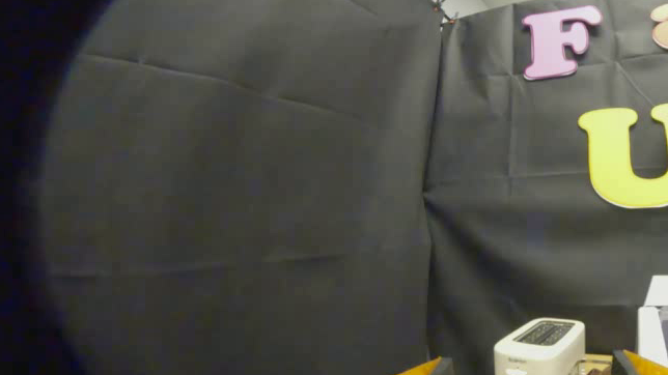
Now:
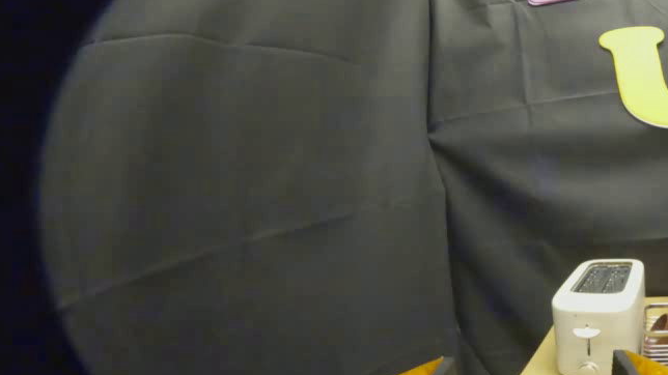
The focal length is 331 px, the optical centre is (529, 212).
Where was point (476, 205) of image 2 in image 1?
[456, 259]
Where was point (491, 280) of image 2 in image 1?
[461, 325]
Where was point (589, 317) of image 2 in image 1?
[522, 362]
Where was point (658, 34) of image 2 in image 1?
[631, 116]
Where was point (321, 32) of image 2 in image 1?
[340, 92]
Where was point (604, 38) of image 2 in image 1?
[583, 119]
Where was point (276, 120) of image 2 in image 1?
[295, 168]
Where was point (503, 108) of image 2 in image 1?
[489, 176]
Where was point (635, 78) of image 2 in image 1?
[604, 160]
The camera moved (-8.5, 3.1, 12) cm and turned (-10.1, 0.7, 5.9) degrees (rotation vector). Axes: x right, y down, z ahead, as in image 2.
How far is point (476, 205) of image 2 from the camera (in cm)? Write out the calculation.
In image 1: (456, 259)
Lens distortion: too large to triangulate
Depth by eye ≈ 87.2 cm
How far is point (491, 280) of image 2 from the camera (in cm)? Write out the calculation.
In image 1: (461, 325)
Lens distortion: too large to triangulate
Depth by eye ≈ 91.8 cm
